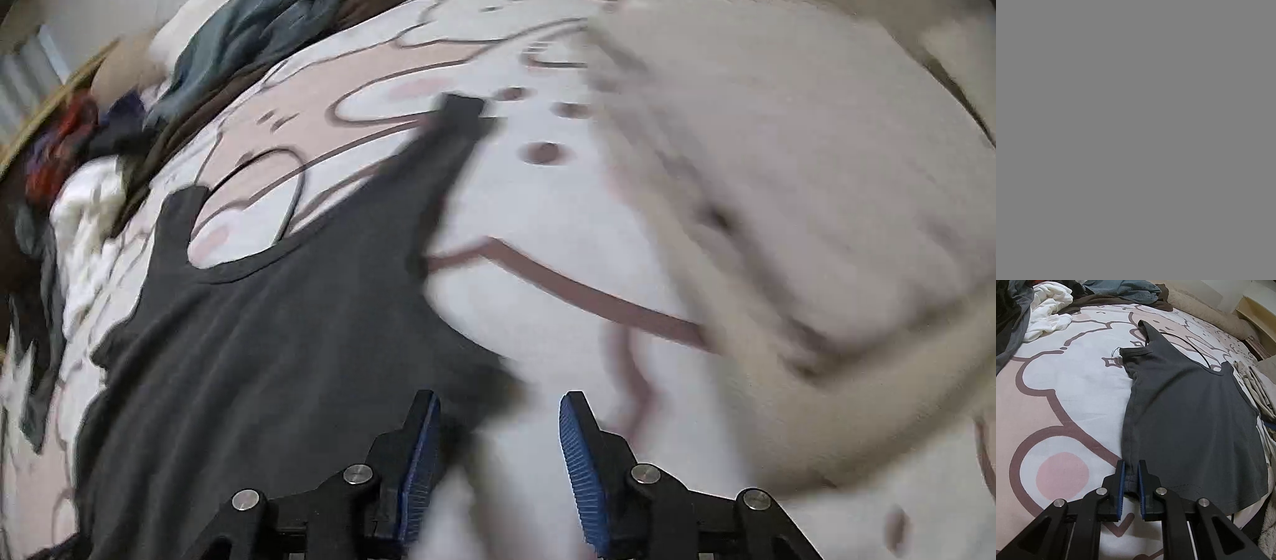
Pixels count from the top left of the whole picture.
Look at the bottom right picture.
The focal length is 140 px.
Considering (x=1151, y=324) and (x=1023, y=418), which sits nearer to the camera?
(x=1023, y=418)

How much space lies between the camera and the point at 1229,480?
0.14 m

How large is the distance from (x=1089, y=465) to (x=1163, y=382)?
145mm

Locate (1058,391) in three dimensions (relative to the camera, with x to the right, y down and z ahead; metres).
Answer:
(-0.089, -0.034, 0.140)

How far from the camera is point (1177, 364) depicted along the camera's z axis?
0.771 feet

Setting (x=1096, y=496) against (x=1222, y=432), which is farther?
(x=1222, y=432)

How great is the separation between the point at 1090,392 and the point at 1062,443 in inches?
2.74

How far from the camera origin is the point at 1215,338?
570 millimetres

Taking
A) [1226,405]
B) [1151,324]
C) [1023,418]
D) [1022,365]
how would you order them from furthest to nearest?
[1151,324] → [1226,405] → [1022,365] → [1023,418]

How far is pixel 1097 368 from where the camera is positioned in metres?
0.18

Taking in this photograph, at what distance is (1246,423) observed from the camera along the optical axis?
226 millimetres

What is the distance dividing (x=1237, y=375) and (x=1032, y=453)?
580 mm

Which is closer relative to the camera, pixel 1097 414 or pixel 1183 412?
pixel 1097 414

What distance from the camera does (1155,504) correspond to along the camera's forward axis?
66mm

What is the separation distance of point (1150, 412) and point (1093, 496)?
113 millimetres

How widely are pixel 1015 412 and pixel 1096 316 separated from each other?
0.36 meters

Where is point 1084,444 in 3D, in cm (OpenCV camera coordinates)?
(-4.7, 2.2, 11.8)

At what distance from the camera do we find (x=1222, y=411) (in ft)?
0.70

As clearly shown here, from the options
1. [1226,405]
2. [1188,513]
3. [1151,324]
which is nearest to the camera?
[1188,513]

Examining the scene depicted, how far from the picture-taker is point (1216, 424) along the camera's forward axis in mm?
188

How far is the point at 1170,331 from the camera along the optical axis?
36.5 centimetres

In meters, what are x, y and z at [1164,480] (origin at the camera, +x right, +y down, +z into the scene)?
(0.028, 0.057, 0.122)

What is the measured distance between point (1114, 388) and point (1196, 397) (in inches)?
5.12
